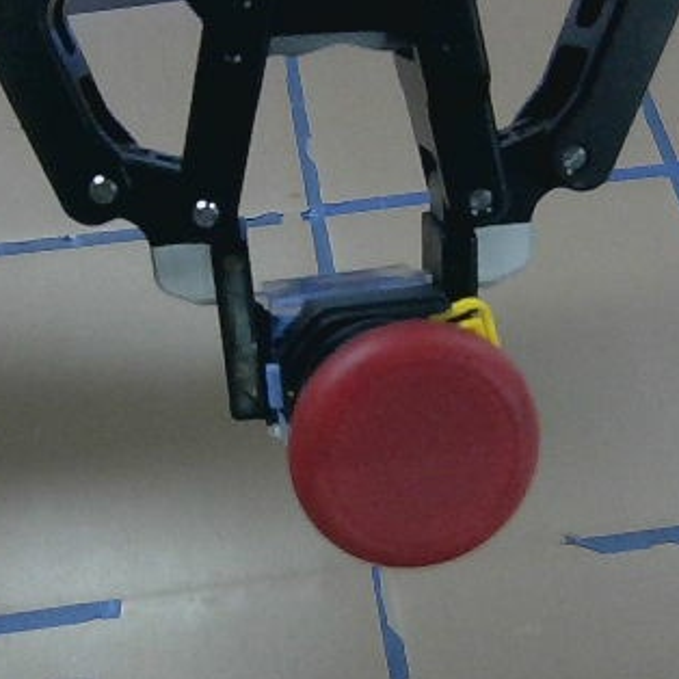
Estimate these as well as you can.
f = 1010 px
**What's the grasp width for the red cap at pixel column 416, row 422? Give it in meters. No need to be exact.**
0.05

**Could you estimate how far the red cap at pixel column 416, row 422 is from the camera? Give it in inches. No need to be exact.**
7

